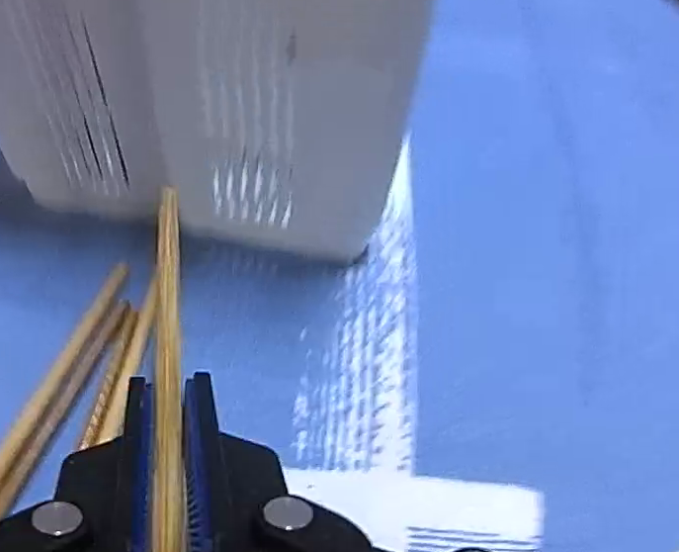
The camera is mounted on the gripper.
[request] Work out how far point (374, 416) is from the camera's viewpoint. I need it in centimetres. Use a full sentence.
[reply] Along the camera's viewing axis, point (374, 416) is 18.3 cm out.
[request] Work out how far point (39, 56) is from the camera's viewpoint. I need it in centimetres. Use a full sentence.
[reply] Along the camera's viewing axis, point (39, 56) is 14.2 cm out.
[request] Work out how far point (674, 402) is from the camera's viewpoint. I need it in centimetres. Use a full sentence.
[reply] Along the camera's viewing axis, point (674, 402) is 19.6 cm out.
